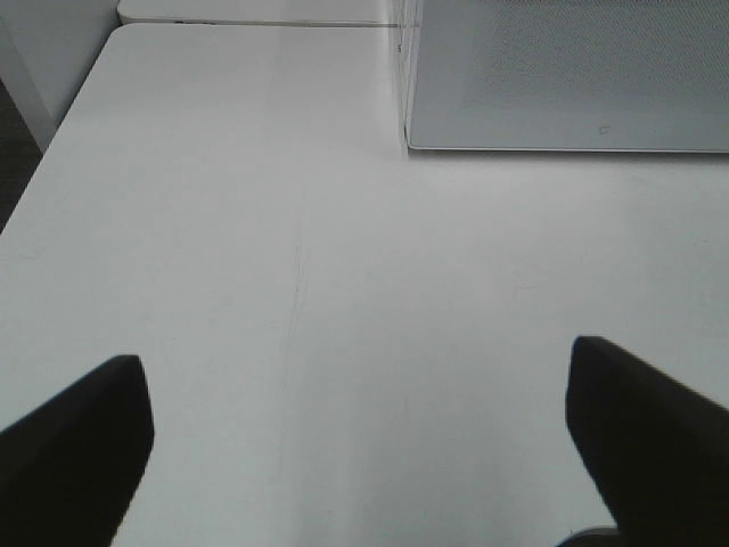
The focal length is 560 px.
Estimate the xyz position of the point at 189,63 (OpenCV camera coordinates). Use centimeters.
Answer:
(-20.0, -21.5, 65.5)

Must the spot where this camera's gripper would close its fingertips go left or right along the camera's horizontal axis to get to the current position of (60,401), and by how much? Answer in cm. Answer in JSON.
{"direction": "left", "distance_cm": 5.1}

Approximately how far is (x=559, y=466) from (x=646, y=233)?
0.759 ft

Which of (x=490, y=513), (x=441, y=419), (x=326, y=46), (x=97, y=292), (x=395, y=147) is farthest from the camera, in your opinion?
(x=326, y=46)

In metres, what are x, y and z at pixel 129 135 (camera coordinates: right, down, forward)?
(-0.235, -0.114, 0.570)

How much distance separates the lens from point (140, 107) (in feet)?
1.967

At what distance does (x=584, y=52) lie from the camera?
1.518ft

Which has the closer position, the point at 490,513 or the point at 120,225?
the point at 490,513

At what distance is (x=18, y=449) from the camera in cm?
8.3

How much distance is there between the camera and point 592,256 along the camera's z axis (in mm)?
469

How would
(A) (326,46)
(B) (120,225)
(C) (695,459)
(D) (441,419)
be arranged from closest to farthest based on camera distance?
1. (C) (695,459)
2. (D) (441,419)
3. (B) (120,225)
4. (A) (326,46)

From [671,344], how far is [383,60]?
43.1 centimetres

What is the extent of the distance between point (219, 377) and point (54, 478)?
0.318m

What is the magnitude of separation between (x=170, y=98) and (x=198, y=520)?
17.25 inches

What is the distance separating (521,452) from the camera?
1.191 ft

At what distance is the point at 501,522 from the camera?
0.336 meters

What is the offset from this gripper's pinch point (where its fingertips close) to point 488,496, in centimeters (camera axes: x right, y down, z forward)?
(7.7, 11.9, 22.5)

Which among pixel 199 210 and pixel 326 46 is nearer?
pixel 199 210

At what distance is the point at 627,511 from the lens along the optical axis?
0.332 ft

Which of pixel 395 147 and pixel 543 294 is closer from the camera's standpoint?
pixel 543 294

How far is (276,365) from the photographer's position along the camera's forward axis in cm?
40.1

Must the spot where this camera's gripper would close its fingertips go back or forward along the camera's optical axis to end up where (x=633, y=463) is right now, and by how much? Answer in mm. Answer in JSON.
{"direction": "back", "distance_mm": 23}

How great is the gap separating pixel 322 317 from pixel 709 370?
27.9cm

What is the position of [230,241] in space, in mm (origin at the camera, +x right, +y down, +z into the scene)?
(-112, -6, 478)

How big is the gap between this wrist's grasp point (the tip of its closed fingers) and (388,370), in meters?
0.285

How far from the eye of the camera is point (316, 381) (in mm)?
394

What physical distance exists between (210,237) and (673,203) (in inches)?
16.21
